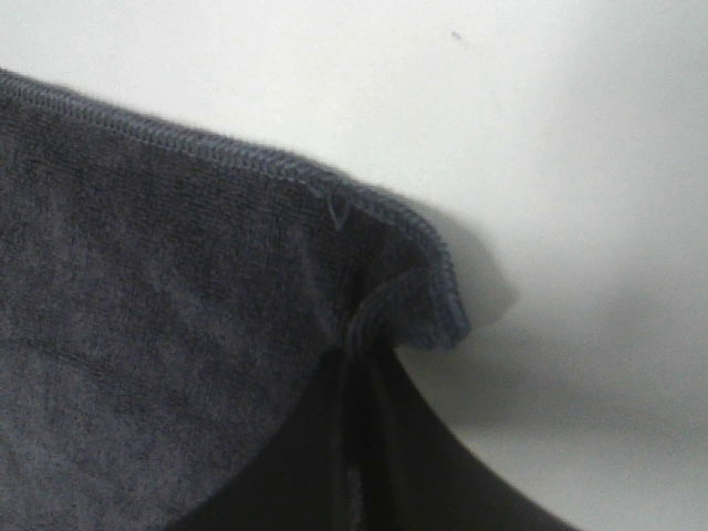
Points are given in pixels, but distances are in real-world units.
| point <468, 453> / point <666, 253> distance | 2 inches |
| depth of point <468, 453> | 3 inches |
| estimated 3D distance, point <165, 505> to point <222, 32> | 5 inches |
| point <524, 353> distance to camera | 5 inches |
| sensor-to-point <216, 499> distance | 3 inches |
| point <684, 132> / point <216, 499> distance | 4 inches |
